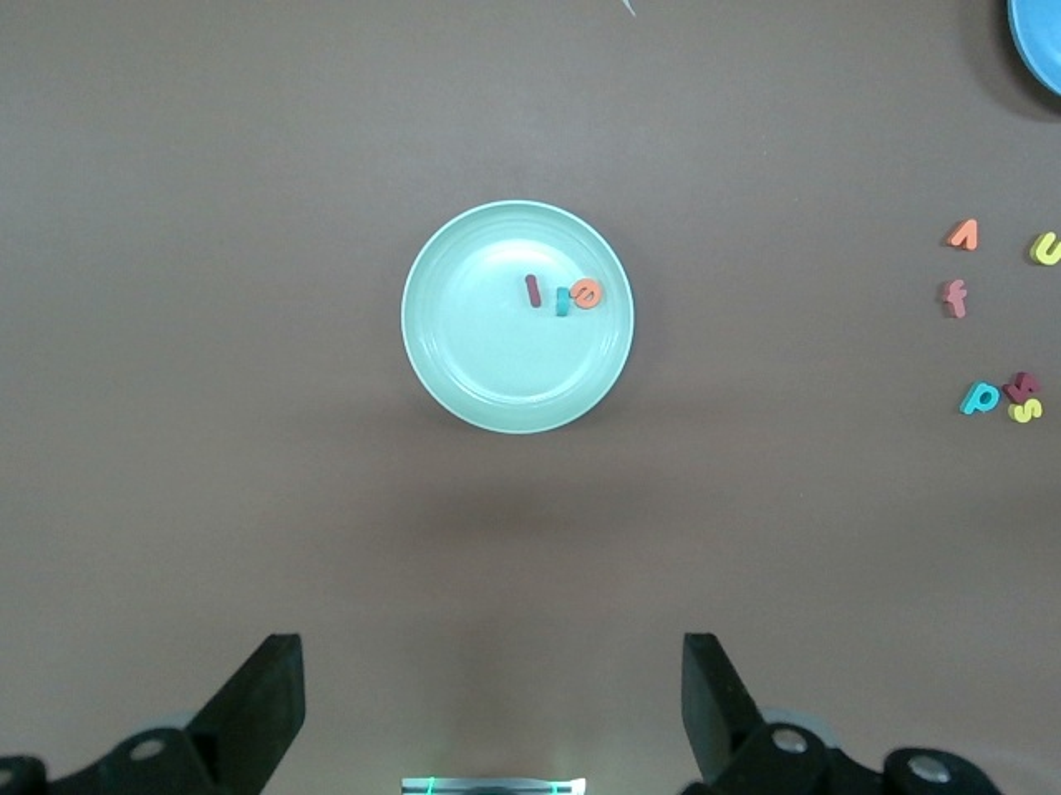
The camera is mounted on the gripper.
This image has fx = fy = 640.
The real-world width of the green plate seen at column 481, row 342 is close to 7.8 inches.
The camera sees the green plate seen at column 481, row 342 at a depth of 22.3 inches.
